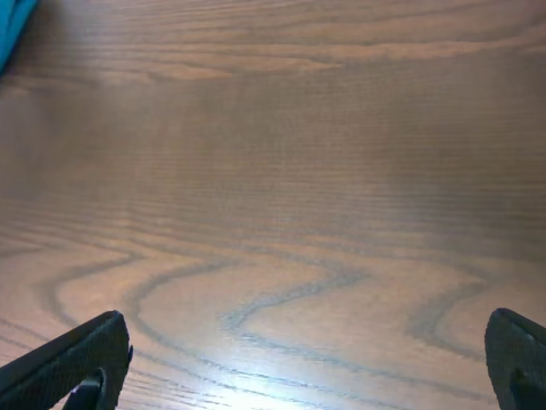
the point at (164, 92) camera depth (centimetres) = 38
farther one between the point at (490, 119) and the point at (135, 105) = point at (135, 105)
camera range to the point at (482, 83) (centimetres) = 27
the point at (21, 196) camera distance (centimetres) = 41
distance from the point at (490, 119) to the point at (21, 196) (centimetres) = 45
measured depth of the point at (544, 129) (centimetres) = 25
